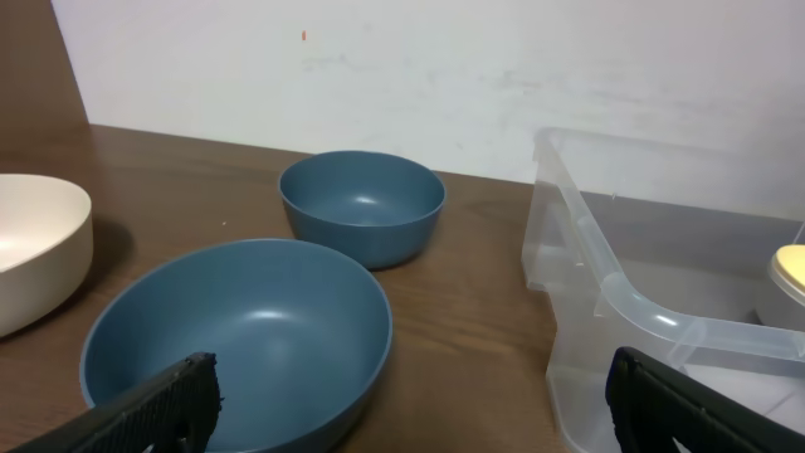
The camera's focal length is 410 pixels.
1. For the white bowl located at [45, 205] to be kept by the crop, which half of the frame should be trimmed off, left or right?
right
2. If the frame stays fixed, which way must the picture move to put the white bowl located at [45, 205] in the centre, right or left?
right
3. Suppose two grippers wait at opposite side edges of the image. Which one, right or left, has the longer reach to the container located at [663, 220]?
left
